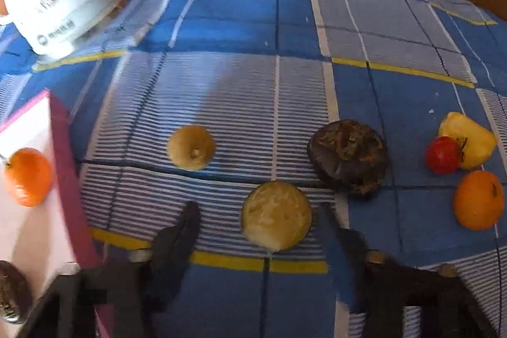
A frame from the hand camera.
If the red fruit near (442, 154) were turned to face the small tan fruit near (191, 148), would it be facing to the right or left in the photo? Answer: left
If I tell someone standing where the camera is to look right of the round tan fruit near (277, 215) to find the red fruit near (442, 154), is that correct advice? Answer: yes
